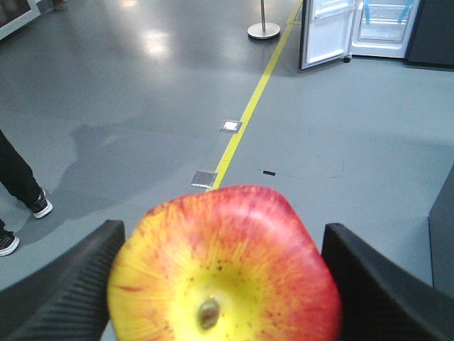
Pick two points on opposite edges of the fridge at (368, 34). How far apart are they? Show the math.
True span: about 74.5 cm
Endpoints: (301, 34), (411, 34)
Apparent span = 411 - 301 = 110 px
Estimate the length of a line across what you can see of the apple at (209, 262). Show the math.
True span: about 6.0 cm
Endpoints: (113, 262), (324, 262)
Apparent span = 324 - 113 = 211 px
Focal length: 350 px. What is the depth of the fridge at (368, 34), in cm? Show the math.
Depth = focal length * true span / apparent span = 350 * 74.5 / 110 = 237.0 cm
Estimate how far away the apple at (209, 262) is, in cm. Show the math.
Depth = focal length * true span / apparent span = 350 * 6.0 / 211 = 10.0 cm
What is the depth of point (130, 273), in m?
0.096
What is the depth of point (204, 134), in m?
2.043
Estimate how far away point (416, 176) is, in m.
1.664
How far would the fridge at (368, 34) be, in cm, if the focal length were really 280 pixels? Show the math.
Depth = focal length * true span / apparent span = 280 * 74.5 / 110 = 189.6 cm
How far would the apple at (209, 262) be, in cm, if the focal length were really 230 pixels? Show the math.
Depth = focal length * true span / apparent span = 230 * 6.0 / 211 = 6.5 cm
